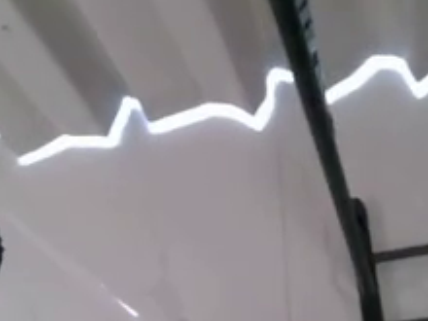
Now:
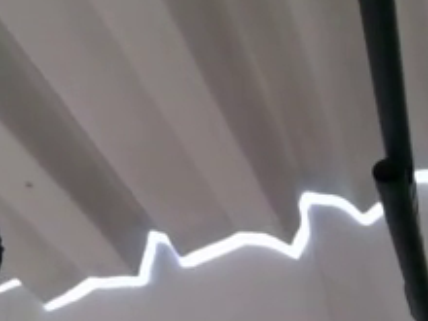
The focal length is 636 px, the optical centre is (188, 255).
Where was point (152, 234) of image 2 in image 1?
[126, 99]
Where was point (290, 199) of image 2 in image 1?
[258, 74]
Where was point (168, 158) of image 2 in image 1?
[143, 17]
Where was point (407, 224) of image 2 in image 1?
[294, 42]
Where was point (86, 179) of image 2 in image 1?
[65, 31]
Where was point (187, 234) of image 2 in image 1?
[159, 100]
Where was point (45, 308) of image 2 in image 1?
[19, 162]
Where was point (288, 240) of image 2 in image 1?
[252, 113]
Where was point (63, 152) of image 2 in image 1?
[43, 0]
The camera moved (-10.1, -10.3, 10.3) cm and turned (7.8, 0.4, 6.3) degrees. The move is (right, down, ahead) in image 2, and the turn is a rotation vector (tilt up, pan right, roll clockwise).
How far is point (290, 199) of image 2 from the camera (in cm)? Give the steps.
In image 1: (258, 74)
Lens distortion: small
With the camera's turn undone = (258, 74) rotated by (-7.8, -0.4, -6.3) degrees = (237, 158)
Parallax in x = 237 − 290 = -53 px
Pixels from centre = 237 − 188 = 49 px
Depth = (focal length × move right − pixels from centre × move ahead) ÷ parallax = (636 × (-10.1) − 49 × 10.3) ÷ (-53) = (-6423.6 − 504.7) ÷ (-53) = -6928.3 ÷ (-53) = 130.7 cm
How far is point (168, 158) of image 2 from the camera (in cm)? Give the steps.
In image 1: (143, 17)
Lens distortion: small
With the camera's turn undone = (143, 17) rotated by (-7.8, -0.4, -6.3) degrees = (120, 117)
Parallax in x = 120 − 168 = -48 px
Pixels from centre = 120 − 188 = -68 px
Depth = (focal length × move right − pixels from centre × move ahead) ÷ parallax = (636 × (-10.1) − (-68) × 10.3) ÷ (-48) = (-6423.6 − (-700.4)) ÷ (-48) = -5723.2 ÷ (-48) = 119.2 cm
